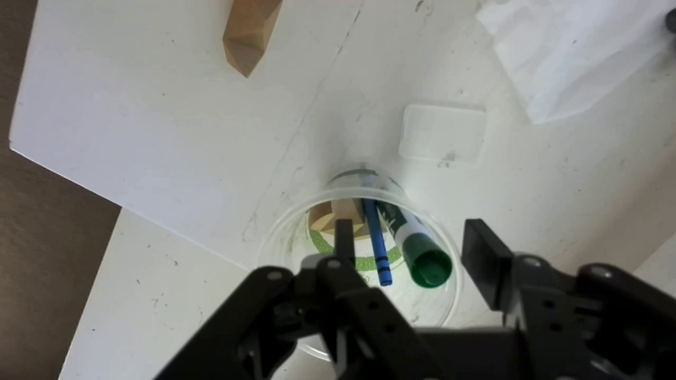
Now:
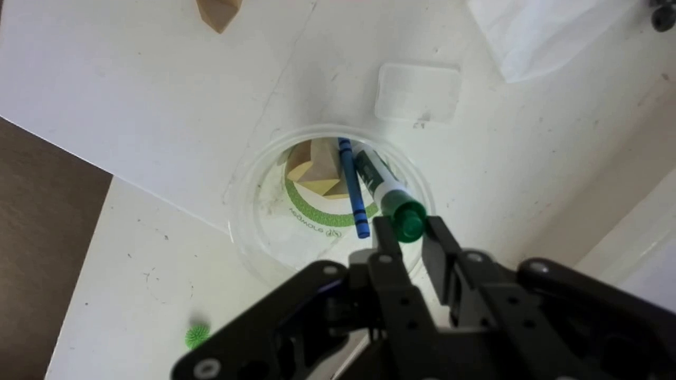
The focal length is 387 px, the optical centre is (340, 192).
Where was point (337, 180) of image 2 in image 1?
[360, 225]
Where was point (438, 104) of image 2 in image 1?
[463, 144]
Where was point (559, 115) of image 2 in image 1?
[585, 154]
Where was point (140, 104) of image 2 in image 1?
[162, 144]
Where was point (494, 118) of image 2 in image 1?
[519, 158]
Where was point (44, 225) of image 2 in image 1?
[47, 242]
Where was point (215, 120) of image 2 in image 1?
[237, 159]
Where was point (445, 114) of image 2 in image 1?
[470, 154]
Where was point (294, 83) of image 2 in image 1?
[318, 124]
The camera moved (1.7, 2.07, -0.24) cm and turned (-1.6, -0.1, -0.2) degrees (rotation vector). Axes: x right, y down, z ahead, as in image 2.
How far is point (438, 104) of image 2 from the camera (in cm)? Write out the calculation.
Match in image 1: (463, 144)
Lens distortion: small
Corrected for the turn = (463, 144) rotated by (1.6, 0.1, 0.2) degrees = (464, 133)
Shift in y = 133 - 104 = 29 px
Pixels from centre = 133 - 192 = -59 px
Depth = (focal length · move down - pixels from centre · move ahead) / shift = (387 · 2.07 - (-59) · (-0.24)) / 29 = (801.09 - 14.16) / 29 = 786.93 / 29 = 27.1 cm
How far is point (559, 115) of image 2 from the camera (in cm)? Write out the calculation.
Match in image 1: (585, 154)
Lens distortion: small
Corrected for the turn = (585, 154) rotated by (1.6, 0.1, 0.2) degrees = (587, 144)
Shift in y = 144 - 115 = 29 px
Pixels from centre = 144 - 192 = -48 px
Depth = (focal length · move down - pixels from centre · move ahead) / shift = (387 · 2.07 - (-48) · (-0.24)) / 29 = (801.09 - 11.52) / 29 = 789.57 / 29 = 27.2 cm
